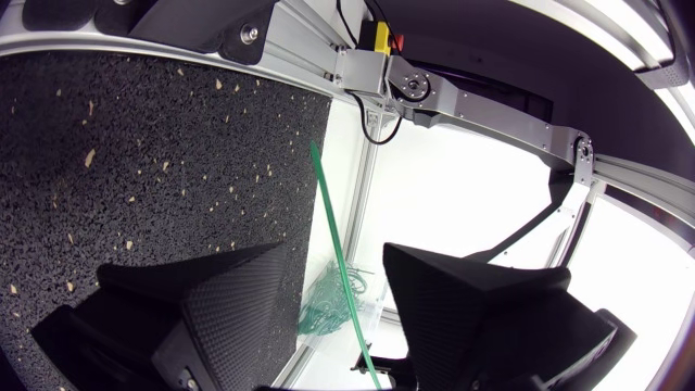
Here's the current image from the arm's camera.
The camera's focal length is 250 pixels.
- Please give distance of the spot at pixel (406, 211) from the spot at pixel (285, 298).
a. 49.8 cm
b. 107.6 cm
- a
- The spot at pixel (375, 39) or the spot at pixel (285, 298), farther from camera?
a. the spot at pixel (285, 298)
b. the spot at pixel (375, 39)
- b
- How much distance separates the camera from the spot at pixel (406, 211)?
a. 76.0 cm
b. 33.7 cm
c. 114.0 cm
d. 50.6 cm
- a
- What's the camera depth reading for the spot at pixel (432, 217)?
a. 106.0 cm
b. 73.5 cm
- b
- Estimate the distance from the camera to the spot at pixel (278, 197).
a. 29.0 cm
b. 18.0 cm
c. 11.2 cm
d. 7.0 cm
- a
